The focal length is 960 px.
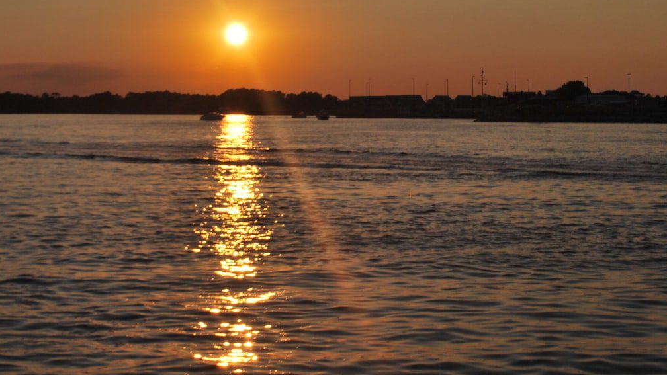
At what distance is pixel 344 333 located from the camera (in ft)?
42.7

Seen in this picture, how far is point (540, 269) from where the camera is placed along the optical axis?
61.8 feet

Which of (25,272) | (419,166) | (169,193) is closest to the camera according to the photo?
(25,272)

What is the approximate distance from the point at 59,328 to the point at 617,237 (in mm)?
15326

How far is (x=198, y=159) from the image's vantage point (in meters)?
65.3

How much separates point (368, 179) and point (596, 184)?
10.4m

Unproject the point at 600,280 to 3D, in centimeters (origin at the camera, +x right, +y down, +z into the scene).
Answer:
(481, 167, 1760)

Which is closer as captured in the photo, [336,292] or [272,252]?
[336,292]

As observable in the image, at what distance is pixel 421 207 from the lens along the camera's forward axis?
32.0 metres

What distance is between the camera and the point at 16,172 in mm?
49491

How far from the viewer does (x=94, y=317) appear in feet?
45.7

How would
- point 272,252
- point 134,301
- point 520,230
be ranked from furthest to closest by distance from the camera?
point 520,230 > point 272,252 > point 134,301

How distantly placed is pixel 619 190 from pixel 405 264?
2223cm

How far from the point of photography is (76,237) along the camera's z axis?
77.1 feet

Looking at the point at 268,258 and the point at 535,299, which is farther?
the point at 268,258

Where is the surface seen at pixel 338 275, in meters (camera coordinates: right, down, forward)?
(0.09, 1.64, 17.96)

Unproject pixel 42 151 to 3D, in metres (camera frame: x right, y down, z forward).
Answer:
(-22.72, -2.78, 73.78)

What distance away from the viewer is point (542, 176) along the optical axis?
47203 millimetres

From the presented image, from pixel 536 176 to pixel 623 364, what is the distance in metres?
35.9

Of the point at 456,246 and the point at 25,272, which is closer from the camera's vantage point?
the point at 25,272

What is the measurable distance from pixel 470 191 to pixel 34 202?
667 inches

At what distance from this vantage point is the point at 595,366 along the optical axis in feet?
37.7

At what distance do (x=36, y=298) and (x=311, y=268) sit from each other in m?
5.69
